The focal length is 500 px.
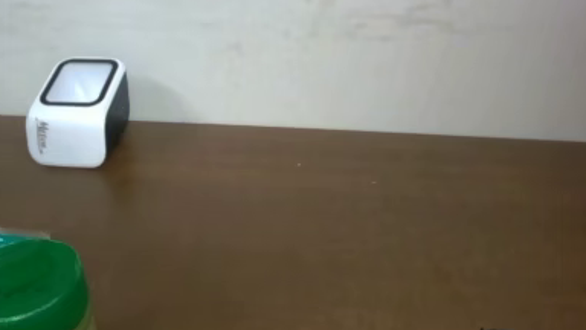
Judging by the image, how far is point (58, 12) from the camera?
569 mm

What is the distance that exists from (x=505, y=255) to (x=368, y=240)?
0.346 feet

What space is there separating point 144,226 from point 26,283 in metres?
0.193

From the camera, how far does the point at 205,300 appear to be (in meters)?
0.347

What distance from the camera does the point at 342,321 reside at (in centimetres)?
34.1

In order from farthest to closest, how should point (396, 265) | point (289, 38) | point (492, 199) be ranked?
point (289, 38) → point (492, 199) → point (396, 265)

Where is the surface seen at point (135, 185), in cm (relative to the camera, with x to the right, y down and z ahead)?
(-16.0, 2.1, 48.3)

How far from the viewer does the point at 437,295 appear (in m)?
0.371

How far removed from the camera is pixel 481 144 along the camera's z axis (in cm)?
60.3

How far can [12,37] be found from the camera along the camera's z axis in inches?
22.98

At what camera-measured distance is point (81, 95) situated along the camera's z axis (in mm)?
512

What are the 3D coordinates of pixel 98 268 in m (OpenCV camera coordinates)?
(-0.152, 0.081, 0.368)

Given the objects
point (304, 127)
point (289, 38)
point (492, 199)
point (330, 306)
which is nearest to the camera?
point (330, 306)

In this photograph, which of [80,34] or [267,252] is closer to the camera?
[267,252]

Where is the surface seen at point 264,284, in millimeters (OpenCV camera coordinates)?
(-22, 89, 367)

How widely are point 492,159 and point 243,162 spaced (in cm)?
26.9

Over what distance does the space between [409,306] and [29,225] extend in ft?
1.054

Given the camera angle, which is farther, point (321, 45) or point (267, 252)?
point (321, 45)

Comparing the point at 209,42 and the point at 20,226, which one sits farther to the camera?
the point at 209,42

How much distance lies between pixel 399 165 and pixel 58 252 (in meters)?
0.382

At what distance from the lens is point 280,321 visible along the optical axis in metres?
0.336

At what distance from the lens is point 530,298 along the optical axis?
375 millimetres

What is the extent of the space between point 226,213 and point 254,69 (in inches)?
8.39
